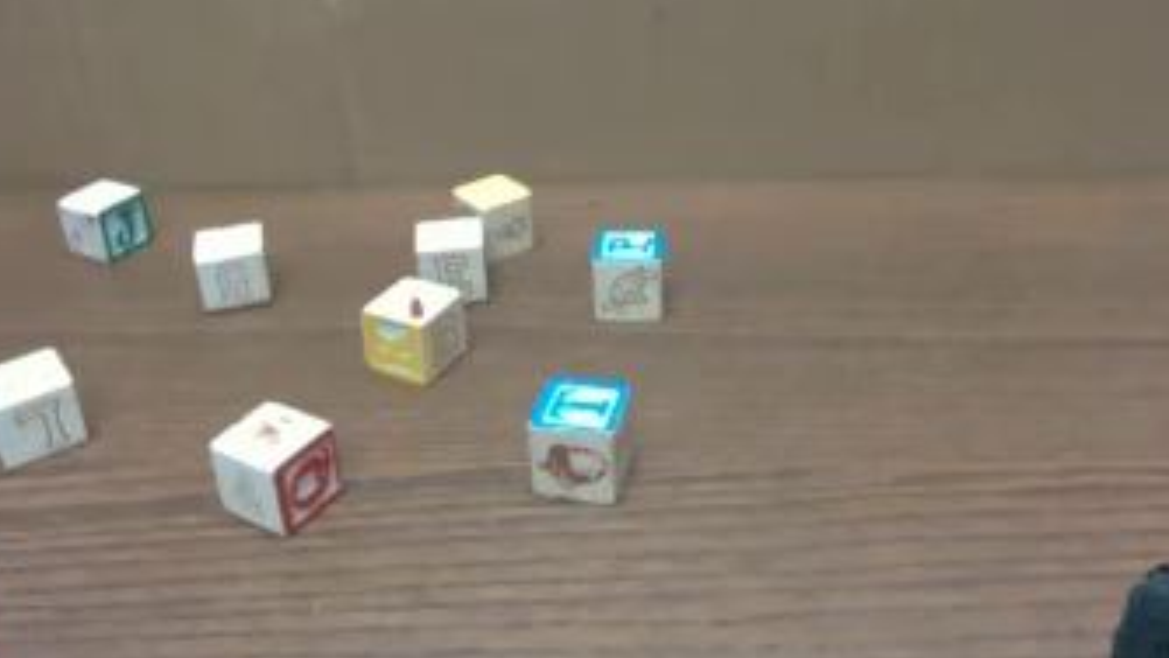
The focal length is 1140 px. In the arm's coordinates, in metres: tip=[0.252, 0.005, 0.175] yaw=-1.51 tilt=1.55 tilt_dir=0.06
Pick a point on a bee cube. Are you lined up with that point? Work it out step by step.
Bee cube: at (575, 432)
Spot straight below the gripper: below the picture
Offset right in the picture ≈ -0.008 m
Offset up in the picture ≈ 0.242 m
Picture right, in the arm's axes = (cos(yaw), sin(yaw)) = (cos(-1.51), sin(-1.51)) = (0.061, -0.998)
Picture up, in the arm's axes = (-sin(yaw), cos(yaw)) = (0.998, 0.061)
Move = offset right · picture right + offset up · picture up = -0.008 · (0.061, -0.998) + 0.242 · (0.998, 0.061) = (0.241, 0.023) m
New position = tip + move = (0.252, 0.005) + (0.241, 0.023) = (0.493, 0.028) m
Distance to move = √(0.241² + 0.023²) = 0.242 m
Lined up (within 0.02 m)? 0.242 ≥ 0.02, so no
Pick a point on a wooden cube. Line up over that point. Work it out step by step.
Wooden cube: at (274, 453)
Spot straight below the gripper: below the picture
Offset right in the picture ≈ -0.109 m
Offset up in the picture ≈ 0.235 m
Picture right, in the arm's axes = (cos(yaw), sin(yaw)) = (cos(-1.51), sin(-1.51)) = (0.061, -0.998)
Picture up, in the arm's axes = (-sin(yaw), cos(yaw)) = (0.998, 0.061)
Move = offset right · picture right + offset up · picture up = -0.109 · (0.061, -0.998) + 0.235 · (0.998, 0.061) = (0.228, 0.123) m
New position = tip + move = (0.252, 0.005) + (0.228, 0.123) = (0.480, 0.128) m
Distance to move = √(0.228² + 0.123²) = 0.259 m
Lined up already (within 0.02 m)? 0.259 ≥ 0.02, so no
